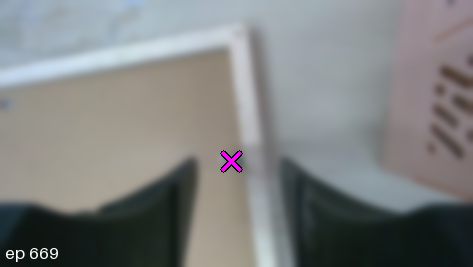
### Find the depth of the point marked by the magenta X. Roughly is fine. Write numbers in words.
twenty centimetres

